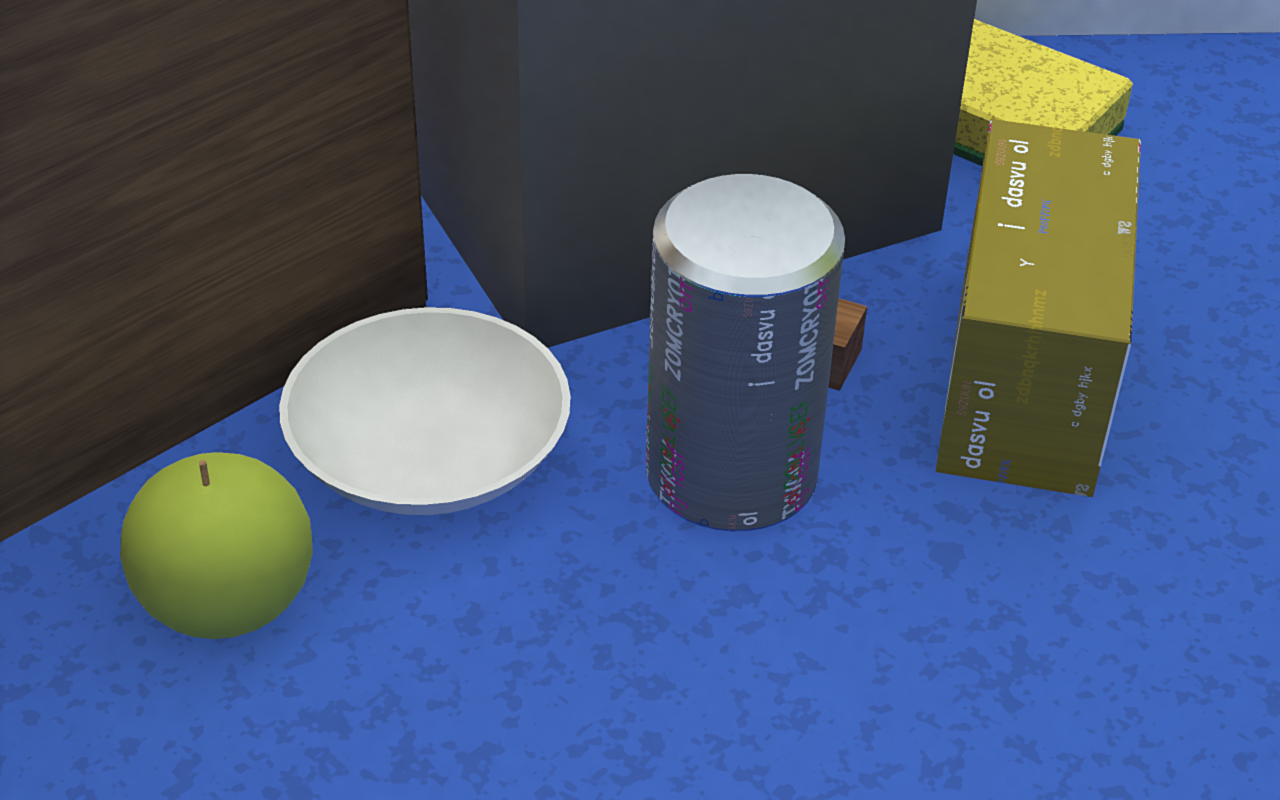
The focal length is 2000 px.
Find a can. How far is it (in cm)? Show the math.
Location: (740, 349)
Edges: (731, 530), (752, 174)
Size in pixels = √((752 − 731)² + (530 − 174)²) = 357 px
Real size ≈ 13.2 cm
Depth = focal length × real size ÷ size in pixels = 2000 × 13.2 ÷ 357 = 73.9 cm
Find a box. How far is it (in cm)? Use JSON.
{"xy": [1043, 309], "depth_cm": 72.2}
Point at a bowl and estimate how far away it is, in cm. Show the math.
Location: (425, 409)
Edges: (280, 411), (568, 411)
Size in pixels = 568 − 280 = 288 px
Real size ≈ 10.8 cm
Depth = focal length × real size ÷ size in pixels = 2000 × 10.8 ÷ 288 = 75.0 cm
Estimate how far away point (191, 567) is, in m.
0.664
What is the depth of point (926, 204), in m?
0.870
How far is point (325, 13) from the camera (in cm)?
71.4
